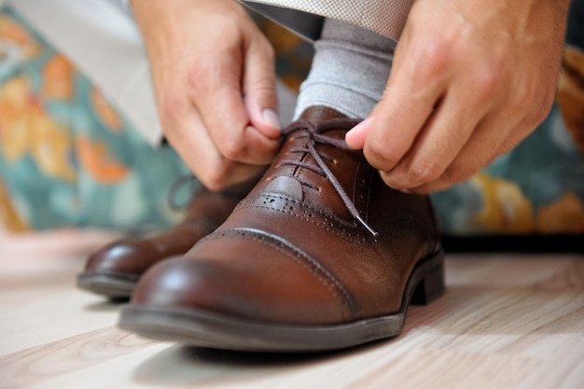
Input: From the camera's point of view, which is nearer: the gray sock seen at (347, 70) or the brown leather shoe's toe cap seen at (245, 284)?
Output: the brown leather shoe's toe cap
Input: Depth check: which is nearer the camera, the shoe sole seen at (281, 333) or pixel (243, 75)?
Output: the shoe sole seen at (281, 333)
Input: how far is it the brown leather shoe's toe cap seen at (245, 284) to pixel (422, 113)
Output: 136 mm
